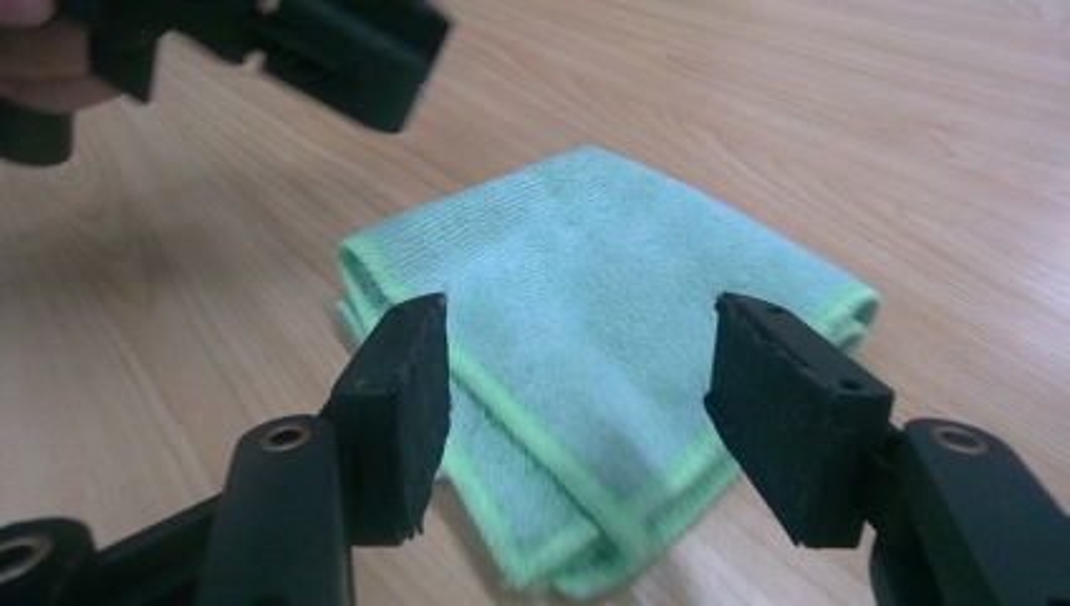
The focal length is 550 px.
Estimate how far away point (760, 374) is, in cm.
7.8
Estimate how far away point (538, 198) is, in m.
0.195
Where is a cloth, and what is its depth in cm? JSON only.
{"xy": [594, 329], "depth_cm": 16.0}
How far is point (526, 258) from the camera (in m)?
0.179
